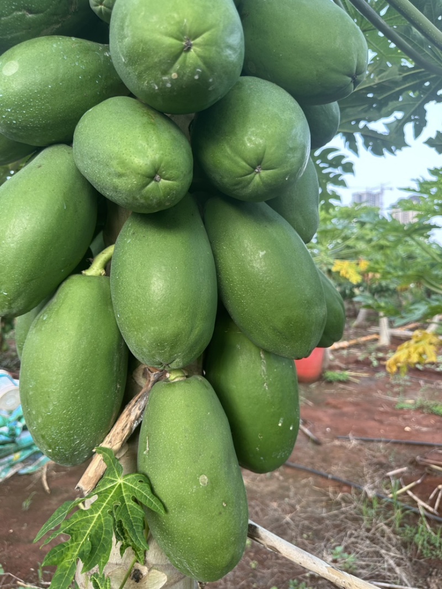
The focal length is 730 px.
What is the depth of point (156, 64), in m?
0.662
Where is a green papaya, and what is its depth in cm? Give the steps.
Pixel: (193, 479)
Opposite edges: (175, 371), (212, 579)
Size in the image = √((212 - 175)² + (579 - 371)²) = 211 px
True size ≈ 21.6 cm
Depth = focal length · true size / size in the image = 730 · 21.6 / 211 = 74.7 cm
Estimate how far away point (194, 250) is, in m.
0.755
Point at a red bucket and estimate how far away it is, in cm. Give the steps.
Pixel: (310, 366)
Opposite edges: (300, 381), (324, 348)
Size in the image = √((324 - 300)² + (381 - 348)²) = 41 px
True size ≈ 22.7 cm
Depth = focal length · true size / size in the image = 730 · 22.7 / 41 = 404.2 cm
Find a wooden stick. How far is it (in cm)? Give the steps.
Pixel: (120, 431)
Opposite edges: (81, 491), (159, 370)
Size in the image = √((159 - 81)² + (491 - 370)²) = 144 px
True size ≈ 15.5 cm
Depth = focal length · true size / size in the image = 730 · 15.5 / 144 = 78.6 cm
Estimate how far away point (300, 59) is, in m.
0.791
